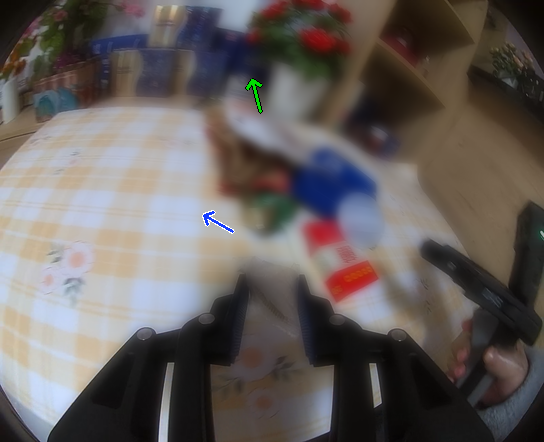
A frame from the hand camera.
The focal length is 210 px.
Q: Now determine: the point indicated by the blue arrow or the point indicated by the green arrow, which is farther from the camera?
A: the point indicated by the green arrow
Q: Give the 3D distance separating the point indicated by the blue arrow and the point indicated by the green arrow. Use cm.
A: around 65.1 cm
